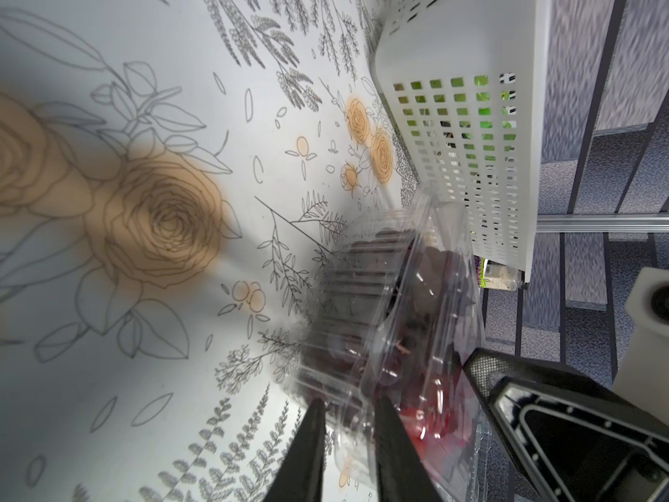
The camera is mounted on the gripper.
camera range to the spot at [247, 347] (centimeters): 12.5
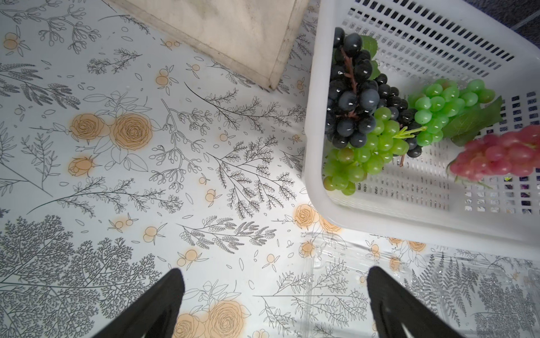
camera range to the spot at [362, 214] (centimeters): 15.0
